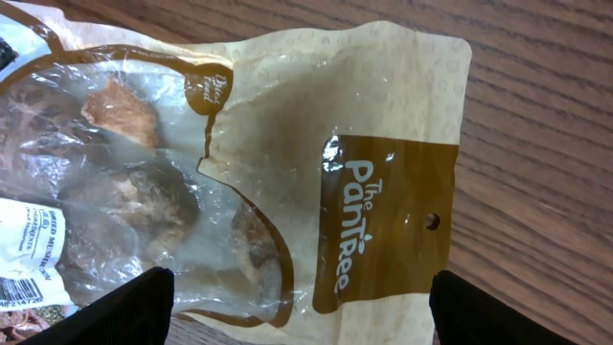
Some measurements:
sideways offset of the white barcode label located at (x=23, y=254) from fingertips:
Left 11.6cm
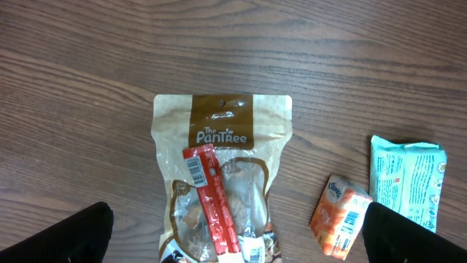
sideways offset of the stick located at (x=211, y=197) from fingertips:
Left 2.3cm
